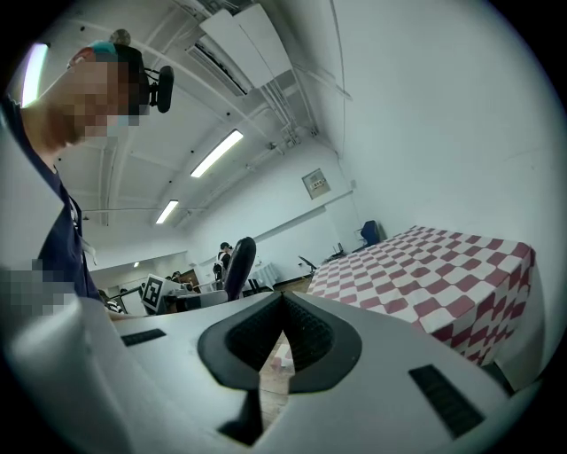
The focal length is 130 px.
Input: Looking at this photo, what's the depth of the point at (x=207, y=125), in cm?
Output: 182.1 centimeters
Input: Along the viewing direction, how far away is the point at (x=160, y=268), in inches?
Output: 148.7 inches
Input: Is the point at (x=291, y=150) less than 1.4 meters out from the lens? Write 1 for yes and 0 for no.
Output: 0
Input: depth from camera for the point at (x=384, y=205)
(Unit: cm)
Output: 145.2 centimeters
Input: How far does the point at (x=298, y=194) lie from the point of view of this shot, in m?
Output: 2.945 meters
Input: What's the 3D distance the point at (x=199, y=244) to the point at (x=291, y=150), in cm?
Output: 418.0 centimeters
